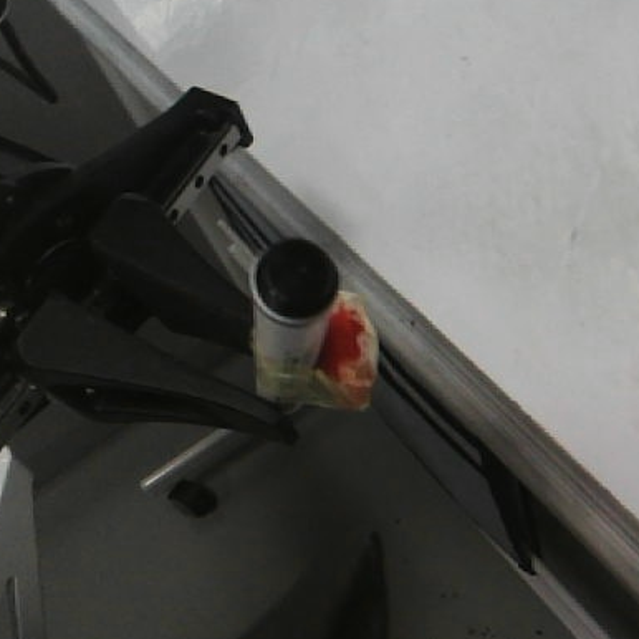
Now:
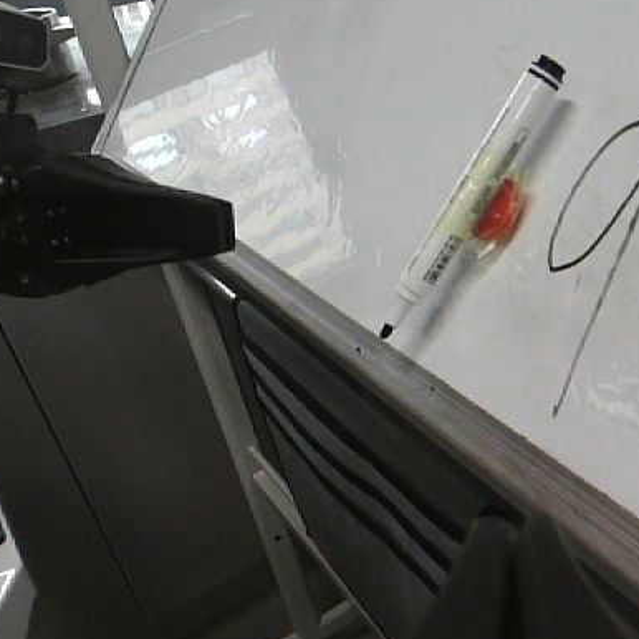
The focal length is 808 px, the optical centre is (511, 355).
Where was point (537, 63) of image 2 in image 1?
out of view
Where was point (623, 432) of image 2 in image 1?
[624, 431]
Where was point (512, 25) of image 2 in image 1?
out of view
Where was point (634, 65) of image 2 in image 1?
out of view
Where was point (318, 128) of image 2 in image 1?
out of view
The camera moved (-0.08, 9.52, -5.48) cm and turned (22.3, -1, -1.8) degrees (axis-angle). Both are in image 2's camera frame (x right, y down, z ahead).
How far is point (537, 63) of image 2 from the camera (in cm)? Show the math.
In image 1: out of view, so can't triangulate
Estimated depth ≈ 33.2 cm
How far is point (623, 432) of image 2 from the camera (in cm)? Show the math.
In image 1: (624, 431)
Lens distortion: small
Without the rotation = (624, 431) rotated by (-22.3, 1, 1.8) degrees = (646, 784)
Shift in y = 784 - 432 = 352 px
Pixels from centre = 784 - 355 = 429 px
Depth = (focal length × move down - pixels from centre × move ahead) / shift = (808 × 9.52 - 429 × (-5.48)) / 352 = (7692.16 - (-2350.92)) / 352 = 10043.08 / 352 = 28.5 cm
